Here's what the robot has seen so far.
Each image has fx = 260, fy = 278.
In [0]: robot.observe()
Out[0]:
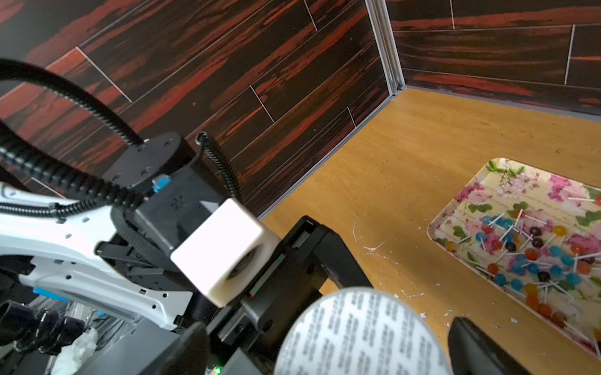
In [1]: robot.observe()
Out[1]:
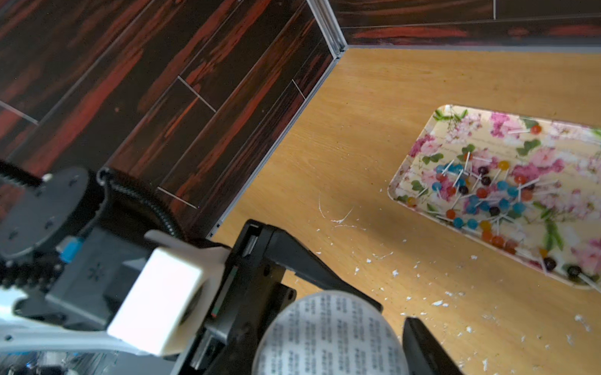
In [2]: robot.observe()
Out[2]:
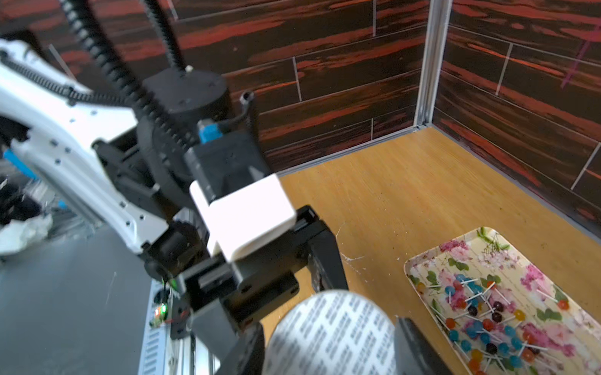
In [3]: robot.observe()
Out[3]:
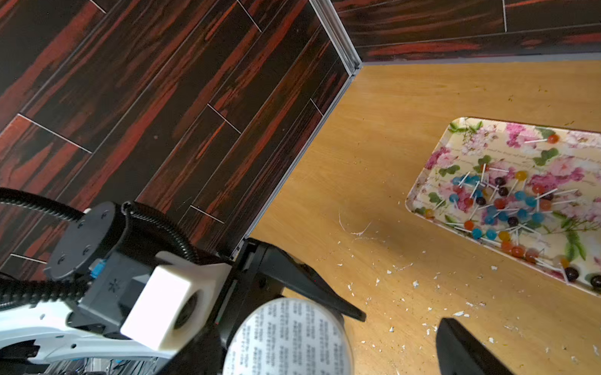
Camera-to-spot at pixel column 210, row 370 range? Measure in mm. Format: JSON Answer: {"answer_mm": 93}
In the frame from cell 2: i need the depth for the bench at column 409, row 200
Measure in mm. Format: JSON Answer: {"answer_mm": 594}
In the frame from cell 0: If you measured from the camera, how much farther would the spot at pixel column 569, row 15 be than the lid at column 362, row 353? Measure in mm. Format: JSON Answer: {"answer_mm": 305}
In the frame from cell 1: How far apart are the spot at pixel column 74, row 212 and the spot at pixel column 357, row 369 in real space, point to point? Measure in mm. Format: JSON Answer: {"answer_mm": 164}
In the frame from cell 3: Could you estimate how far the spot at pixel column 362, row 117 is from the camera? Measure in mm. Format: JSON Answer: {"answer_mm": 690}
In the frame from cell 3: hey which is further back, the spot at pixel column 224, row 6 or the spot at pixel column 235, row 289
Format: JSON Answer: {"answer": "spot at pixel column 224, row 6"}
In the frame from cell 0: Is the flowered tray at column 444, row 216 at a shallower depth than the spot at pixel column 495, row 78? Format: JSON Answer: {"answer": true}
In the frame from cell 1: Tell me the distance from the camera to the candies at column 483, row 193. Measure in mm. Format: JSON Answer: {"answer_mm": 371}
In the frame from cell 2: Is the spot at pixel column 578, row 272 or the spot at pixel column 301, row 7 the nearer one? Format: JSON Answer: {"answer": "spot at pixel column 578, row 272"}
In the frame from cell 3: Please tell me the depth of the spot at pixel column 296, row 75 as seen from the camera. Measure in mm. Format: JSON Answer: {"answer_mm": 778}
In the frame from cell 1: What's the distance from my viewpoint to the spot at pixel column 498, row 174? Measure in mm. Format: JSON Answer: {"answer_mm": 372}
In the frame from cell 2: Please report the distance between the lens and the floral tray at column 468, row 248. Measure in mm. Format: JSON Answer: {"answer_mm": 473}
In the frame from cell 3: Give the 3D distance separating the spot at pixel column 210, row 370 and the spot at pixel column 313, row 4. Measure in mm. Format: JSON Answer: {"answer_mm": 846}
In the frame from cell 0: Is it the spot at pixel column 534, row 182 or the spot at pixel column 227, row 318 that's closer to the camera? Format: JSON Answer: {"answer": "spot at pixel column 227, row 318"}
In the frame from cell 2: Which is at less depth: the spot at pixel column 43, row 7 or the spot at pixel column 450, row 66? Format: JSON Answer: {"answer": "spot at pixel column 43, row 7"}
